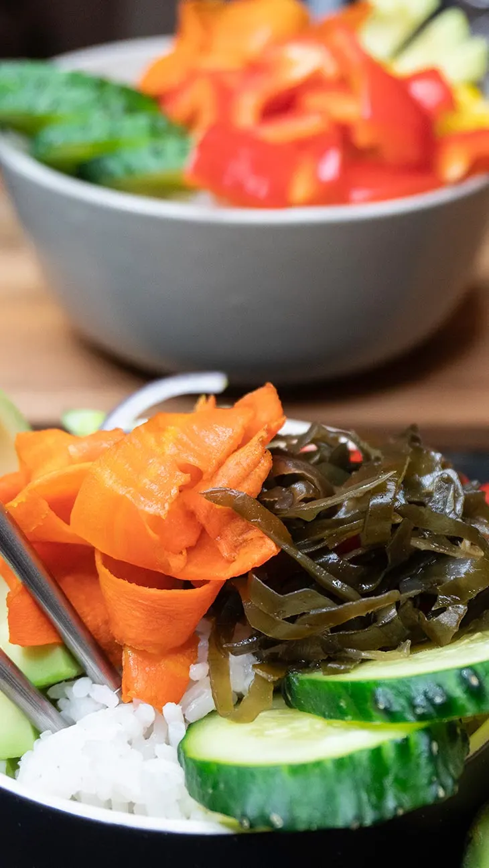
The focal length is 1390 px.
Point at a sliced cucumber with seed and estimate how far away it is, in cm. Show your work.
Position in the image: (319, 769)
Opposite edges: (184, 769), (463, 766)
Apparent size = sqrt((463 - 184)^2 + (769 - 766)^2) = 279 px
Real size: about 4.6 cm
Depth = focal length * real size / apparent size = 1390 * 4.6 / 279 = 22.9 cm
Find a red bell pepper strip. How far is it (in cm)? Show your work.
Position in the image: (268, 168)
Opposite edges: (191, 163), (340, 174)
Apparent size = sqrt((340 - 191)^2 + (174 - 163)^2) = 149 px
Real size: about 4.6 cm
Depth = focal length * real size / apparent size = 1390 * 4.6 / 149 = 42.9 cm
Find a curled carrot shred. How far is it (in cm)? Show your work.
Position in the image: (165, 487)
Opposite edges: (104, 553), (280, 402)
Apparent size = sqrt((280 - 104)^2 + (553 - 402)^2) = 232 px
Real size: about 4.3 cm
Depth = focal length * real size / apparent size = 1390 * 4.3 / 232 = 25.8 cm
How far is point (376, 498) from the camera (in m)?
0.264
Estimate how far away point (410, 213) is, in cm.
41.7
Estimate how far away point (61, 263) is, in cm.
44.8
